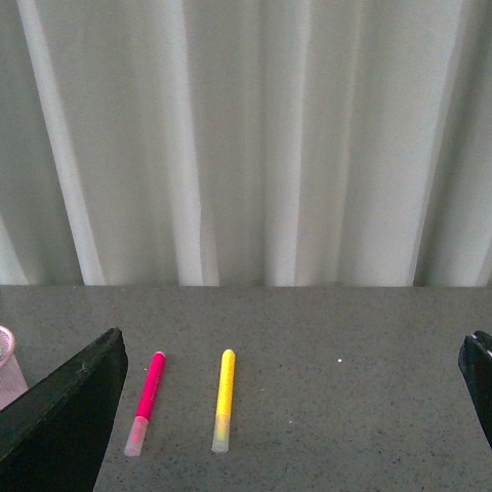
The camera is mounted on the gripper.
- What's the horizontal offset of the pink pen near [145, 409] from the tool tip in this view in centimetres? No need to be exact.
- Left 12 centimeters
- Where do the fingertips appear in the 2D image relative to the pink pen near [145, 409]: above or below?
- Above
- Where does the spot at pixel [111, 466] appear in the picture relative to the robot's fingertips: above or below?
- Below
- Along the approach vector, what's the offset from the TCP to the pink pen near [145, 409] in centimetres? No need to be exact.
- Roughly 21 centimeters
